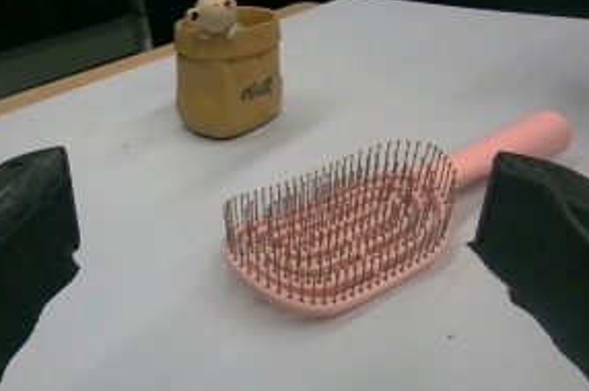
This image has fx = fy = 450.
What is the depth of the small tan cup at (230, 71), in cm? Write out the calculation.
Real size: about 7.4 cm
Opposite edges: (178, 73), (279, 70)
Size in pixels = sqrt((279 - 178)^2 + (73 - 70)^2) = 101 px
Distance from the camera = focal length * real size / size in pixels = 450 * 7.4 / 101 = 33.0 cm
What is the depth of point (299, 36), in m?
0.536
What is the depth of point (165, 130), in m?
0.356
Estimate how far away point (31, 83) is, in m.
1.612
